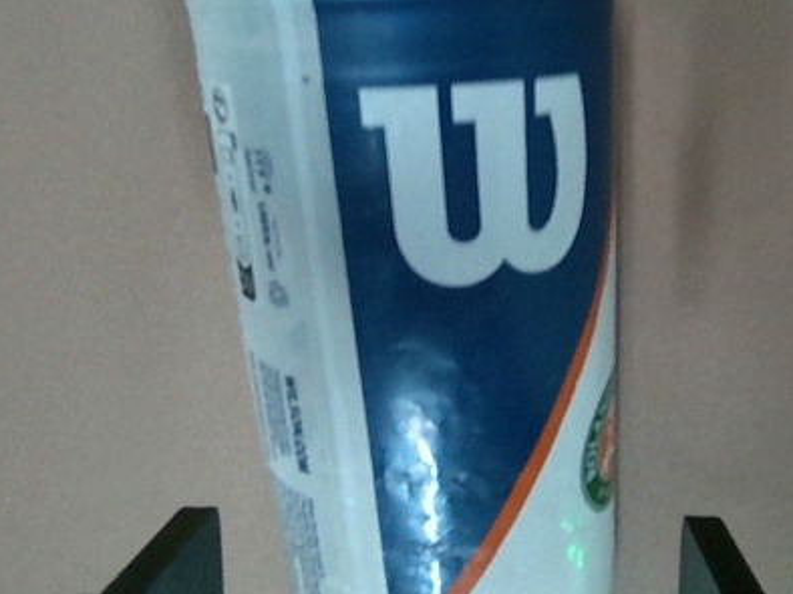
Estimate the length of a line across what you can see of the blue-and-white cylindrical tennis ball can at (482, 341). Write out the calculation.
True span: about 6.7 cm
Opposite edges: (244, 341), (614, 341)
Span in the image = 614 - 244 = 370 px
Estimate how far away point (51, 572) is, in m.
0.227
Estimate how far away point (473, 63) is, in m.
0.109
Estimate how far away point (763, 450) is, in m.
0.218
